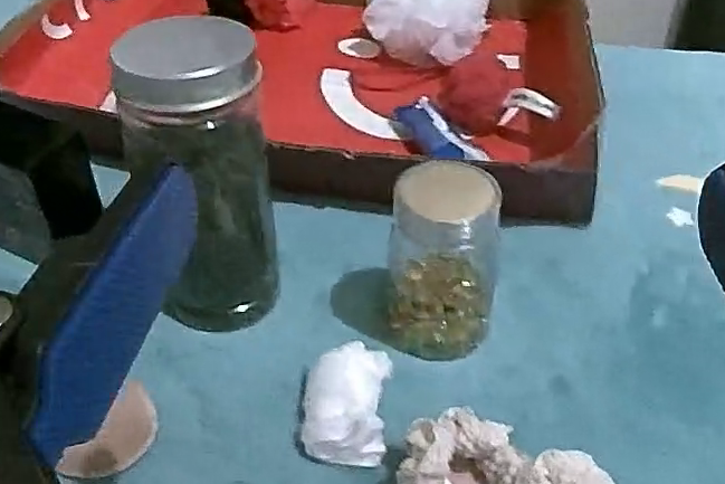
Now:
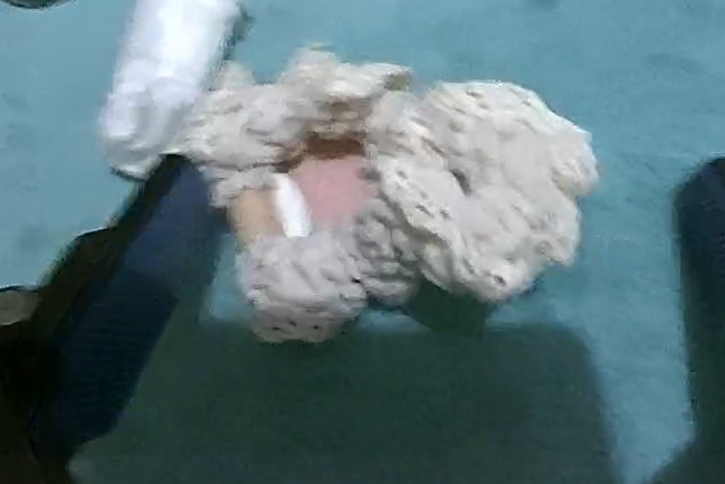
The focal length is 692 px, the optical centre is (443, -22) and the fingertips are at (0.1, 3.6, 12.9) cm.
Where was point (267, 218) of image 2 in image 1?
out of view
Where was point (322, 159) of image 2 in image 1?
[458, 462]
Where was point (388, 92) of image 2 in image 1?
[508, 444]
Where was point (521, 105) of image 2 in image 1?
[587, 462]
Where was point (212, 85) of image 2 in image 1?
[381, 417]
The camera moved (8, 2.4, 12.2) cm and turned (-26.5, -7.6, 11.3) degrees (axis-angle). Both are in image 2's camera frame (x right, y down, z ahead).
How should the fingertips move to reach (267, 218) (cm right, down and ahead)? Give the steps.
In image 1: out of view, so can't triangulate
Estimated depth ≈ 11.6 cm
Right of the camera ≈ -3.2 cm
Down from the camera ≈ 4.3 cm
Offset = (right, down, depth) - fingertips = (-3.2, 4.3, 11.6) - (0.1, 3.6, 12.9) = (-3.3, 0.7, -1.3) cm
Between the fingers? maybe
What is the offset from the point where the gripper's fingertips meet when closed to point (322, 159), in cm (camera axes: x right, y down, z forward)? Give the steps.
In image 1: (458, 462)
Lens distortion: too large to triangulate
Estimated depth ≈ 12.5 cm
Right of the camera ≈ -2.3 cm
Down from the camera ≈ 3.4 cm
Offset = (right, down, depth) - fingertips = (-2.3, 3.4, 12.5) - (0.1, 3.6, 12.9) = (-2.4, -0.2, -0.4) cm
Between the fingers? maybe
